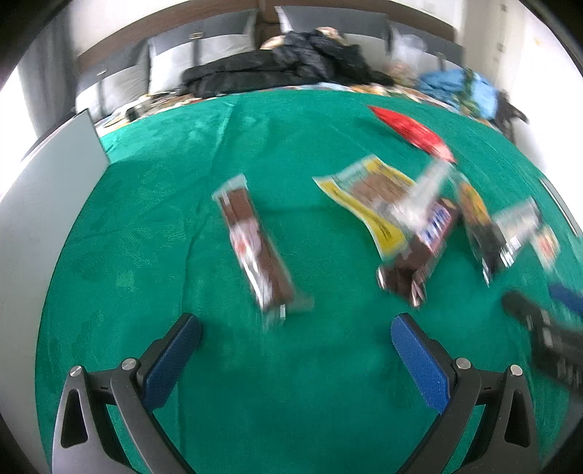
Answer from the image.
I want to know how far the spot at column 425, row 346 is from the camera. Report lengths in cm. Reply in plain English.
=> About 7.3 centimetres from the camera.
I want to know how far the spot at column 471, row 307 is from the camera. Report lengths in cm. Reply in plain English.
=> About 11.1 centimetres from the camera.
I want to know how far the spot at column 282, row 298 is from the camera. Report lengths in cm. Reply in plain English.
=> About 10.4 centimetres from the camera.
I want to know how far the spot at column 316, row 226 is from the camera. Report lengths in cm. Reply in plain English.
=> About 14.9 centimetres from the camera.
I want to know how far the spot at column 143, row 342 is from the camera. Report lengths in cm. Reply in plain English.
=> About 10.0 centimetres from the camera.
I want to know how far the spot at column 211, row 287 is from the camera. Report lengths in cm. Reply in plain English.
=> About 12.3 centimetres from the camera.
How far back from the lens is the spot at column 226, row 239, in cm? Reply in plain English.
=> Looks like 14.3 centimetres.
